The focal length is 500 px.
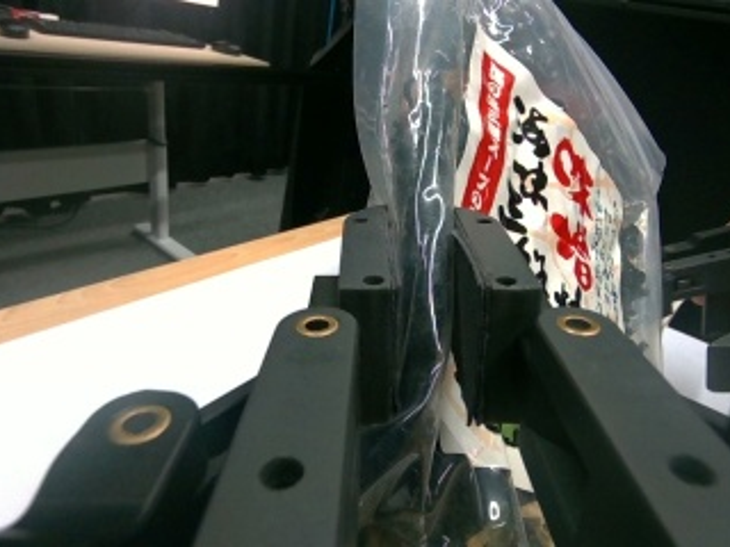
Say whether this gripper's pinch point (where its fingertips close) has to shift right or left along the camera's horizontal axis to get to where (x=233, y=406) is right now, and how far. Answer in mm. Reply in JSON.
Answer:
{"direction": "left", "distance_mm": 28}

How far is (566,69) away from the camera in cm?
15.4

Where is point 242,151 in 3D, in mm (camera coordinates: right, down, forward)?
(-636, -639, 2623)

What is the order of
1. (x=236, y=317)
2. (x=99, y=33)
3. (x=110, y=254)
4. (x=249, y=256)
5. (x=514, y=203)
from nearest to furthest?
(x=514, y=203), (x=236, y=317), (x=249, y=256), (x=99, y=33), (x=110, y=254)

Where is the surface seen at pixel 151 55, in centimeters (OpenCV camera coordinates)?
(-52.3, -53.6, 123.3)

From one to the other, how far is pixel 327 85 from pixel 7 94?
1.01 metres

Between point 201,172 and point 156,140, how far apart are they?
77.2 cm

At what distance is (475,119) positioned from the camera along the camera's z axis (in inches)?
5.16

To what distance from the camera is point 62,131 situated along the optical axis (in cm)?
172.4

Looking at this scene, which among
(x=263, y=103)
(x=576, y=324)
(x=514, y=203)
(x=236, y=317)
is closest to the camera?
(x=576, y=324)

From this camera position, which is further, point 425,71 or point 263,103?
point 263,103

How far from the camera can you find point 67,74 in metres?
1.09

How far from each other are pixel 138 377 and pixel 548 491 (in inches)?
12.99

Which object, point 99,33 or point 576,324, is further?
point 99,33

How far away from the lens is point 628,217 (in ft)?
0.53

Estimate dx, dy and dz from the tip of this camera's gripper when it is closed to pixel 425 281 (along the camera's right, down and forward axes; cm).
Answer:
(0.3, 0.6, -0.8)

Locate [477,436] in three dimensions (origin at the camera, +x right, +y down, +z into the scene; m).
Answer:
(0.022, 0.031, 0.094)

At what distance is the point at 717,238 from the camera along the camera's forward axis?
0.890 feet

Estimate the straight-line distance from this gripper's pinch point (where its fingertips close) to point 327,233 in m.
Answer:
0.54

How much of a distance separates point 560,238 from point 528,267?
6.0 centimetres

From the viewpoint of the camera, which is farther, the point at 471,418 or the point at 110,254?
the point at 110,254

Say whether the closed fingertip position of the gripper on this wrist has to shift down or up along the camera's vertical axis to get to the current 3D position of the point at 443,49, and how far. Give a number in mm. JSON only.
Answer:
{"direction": "up", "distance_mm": 47}

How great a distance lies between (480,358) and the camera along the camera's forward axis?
8.3cm

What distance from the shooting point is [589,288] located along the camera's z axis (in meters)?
0.14

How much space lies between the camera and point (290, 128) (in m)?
2.79

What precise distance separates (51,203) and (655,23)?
208.6 cm

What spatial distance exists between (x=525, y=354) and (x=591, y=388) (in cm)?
1.9
